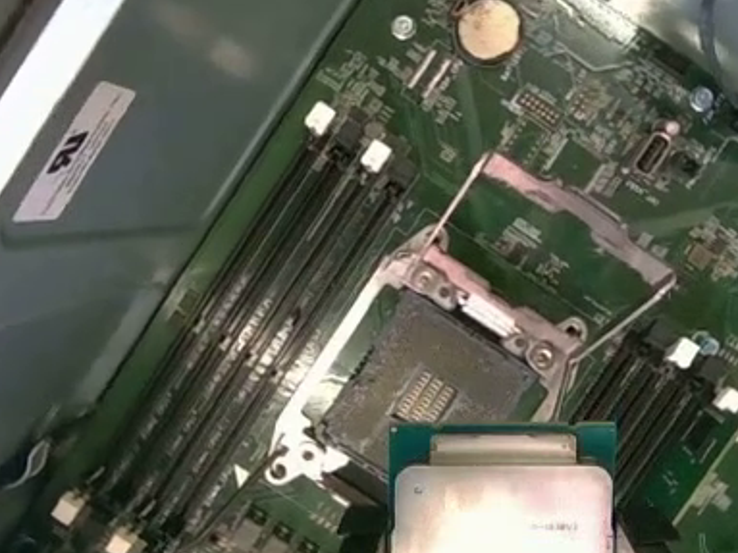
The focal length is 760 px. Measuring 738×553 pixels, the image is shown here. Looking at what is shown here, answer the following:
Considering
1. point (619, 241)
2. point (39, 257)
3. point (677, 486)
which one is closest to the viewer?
point (39, 257)

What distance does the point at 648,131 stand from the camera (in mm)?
244

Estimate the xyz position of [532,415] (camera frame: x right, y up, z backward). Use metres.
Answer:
(0.055, -0.047, -0.255)

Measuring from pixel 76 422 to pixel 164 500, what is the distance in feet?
0.13

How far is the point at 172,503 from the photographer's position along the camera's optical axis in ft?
0.89

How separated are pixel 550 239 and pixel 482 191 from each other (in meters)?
0.03

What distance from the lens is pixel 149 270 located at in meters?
0.24

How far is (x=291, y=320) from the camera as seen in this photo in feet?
0.86

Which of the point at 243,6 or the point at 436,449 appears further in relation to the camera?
the point at 243,6

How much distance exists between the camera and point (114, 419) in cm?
27.1

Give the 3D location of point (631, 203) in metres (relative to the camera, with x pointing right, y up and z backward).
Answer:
(0.088, 0.024, -0.247)

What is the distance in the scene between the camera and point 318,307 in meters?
0.26

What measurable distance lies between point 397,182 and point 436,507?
120 mm

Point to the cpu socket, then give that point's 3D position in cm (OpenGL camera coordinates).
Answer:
[422,380], at (1.8, -3.5, -25.6)

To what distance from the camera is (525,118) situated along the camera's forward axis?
248 mm

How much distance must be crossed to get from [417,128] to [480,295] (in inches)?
2.34

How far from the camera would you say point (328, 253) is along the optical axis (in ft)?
0.84

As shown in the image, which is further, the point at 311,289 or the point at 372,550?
the point at 311,289
